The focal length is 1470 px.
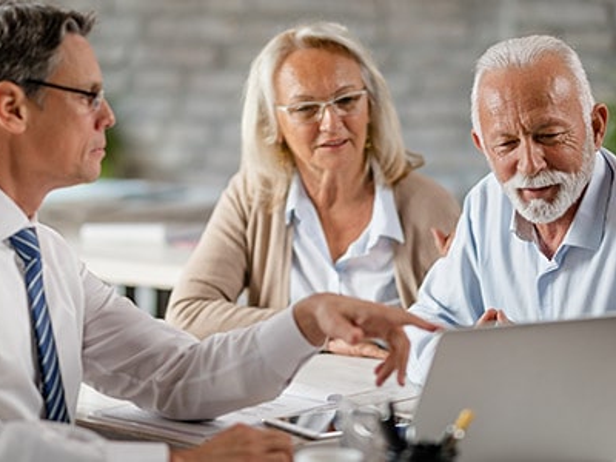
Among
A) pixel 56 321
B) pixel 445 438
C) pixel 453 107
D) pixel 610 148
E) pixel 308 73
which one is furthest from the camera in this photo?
pixel 453 107

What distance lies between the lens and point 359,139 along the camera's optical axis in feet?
10.9

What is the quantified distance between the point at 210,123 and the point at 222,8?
1.71 feet

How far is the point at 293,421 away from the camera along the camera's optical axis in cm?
213

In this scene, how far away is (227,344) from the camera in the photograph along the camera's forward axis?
2223 mm

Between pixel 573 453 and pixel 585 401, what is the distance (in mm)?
86

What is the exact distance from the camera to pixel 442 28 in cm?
597

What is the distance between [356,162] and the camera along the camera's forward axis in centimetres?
333

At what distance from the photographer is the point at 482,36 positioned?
591 centimetres

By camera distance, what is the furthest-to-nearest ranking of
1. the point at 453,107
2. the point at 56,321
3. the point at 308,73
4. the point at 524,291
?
the point at 453,107 > the point at 308,73 > the point at 524,291 > the point at 56,321

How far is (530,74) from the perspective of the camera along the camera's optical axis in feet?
7.83

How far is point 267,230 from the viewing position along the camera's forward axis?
10.9 ft

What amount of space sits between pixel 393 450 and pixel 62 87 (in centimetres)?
71

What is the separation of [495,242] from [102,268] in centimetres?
171

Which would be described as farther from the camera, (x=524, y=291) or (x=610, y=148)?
(x=610, y=148)

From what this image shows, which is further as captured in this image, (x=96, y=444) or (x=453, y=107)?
(x=453, y=107)

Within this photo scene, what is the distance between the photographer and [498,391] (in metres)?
1.80

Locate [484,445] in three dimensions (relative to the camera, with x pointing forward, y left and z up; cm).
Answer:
(185, -22, -27)

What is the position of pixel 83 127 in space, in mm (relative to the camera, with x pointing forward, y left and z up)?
(2054, 311, 144)

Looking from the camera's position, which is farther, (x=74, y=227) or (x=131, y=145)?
(x=131, y=145)

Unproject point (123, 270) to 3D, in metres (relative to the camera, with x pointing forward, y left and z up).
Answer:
(3.95, 0.49, -0.11)

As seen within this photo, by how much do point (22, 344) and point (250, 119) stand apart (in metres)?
1.51

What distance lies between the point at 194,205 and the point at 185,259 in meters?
1.94
